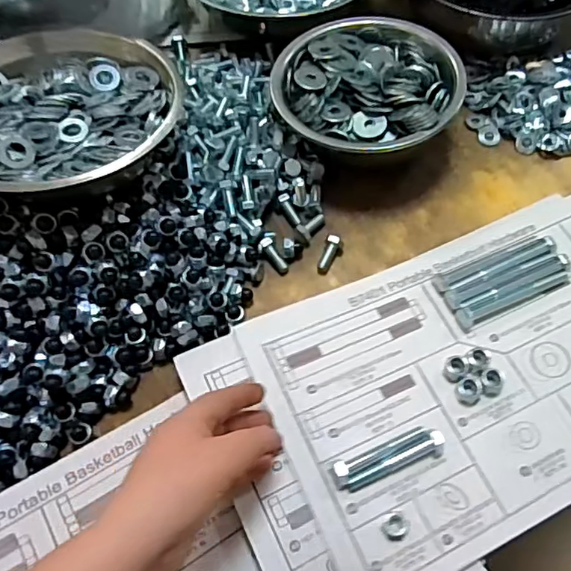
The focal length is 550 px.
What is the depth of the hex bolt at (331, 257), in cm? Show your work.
Opposite edges: (336, 235), (322, 275)
Real size ≈ 3.7 cm
Size in the image = √((336 − 322)² + (275 − 235)²) = 42 px
Depth = focal length × real size / size in the image = 550 × 3.7 / 42 = 48.5 cm
